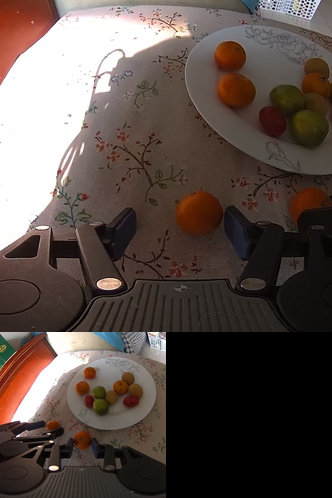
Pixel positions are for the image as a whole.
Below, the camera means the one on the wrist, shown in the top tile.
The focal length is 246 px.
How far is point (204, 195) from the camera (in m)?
0.151
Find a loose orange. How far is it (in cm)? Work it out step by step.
Position in the image: (199, 213)
Opposite edges: (179, 227), (218, 200)
Span in the image = sqrt((218 - 179)^2 + (227 - 200)^2) = 47 px
Physical span ≈ 3.0 cm
Distance = focal length * physical span / span in the image = 246 * 3.0 / 47 = 15.7 cm
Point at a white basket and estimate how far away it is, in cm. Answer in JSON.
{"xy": [290, 0], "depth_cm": 93.4}
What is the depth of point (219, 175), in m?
0.183
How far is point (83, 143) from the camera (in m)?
0.198
